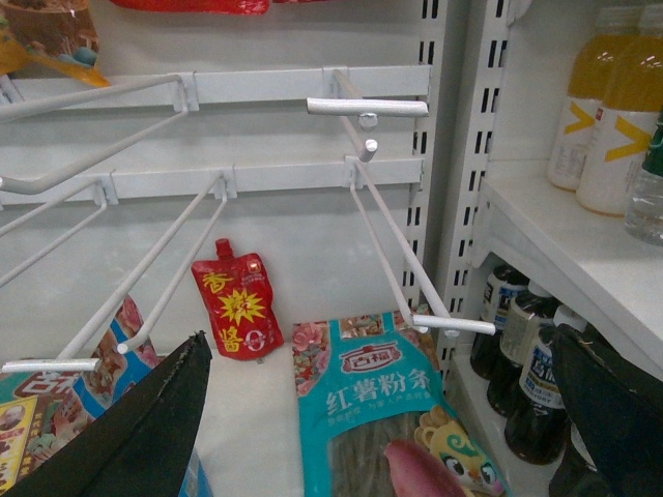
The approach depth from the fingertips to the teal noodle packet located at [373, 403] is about 0.239 m.
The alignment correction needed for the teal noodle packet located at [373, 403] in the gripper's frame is 0.028 m right and 0.298 m down.
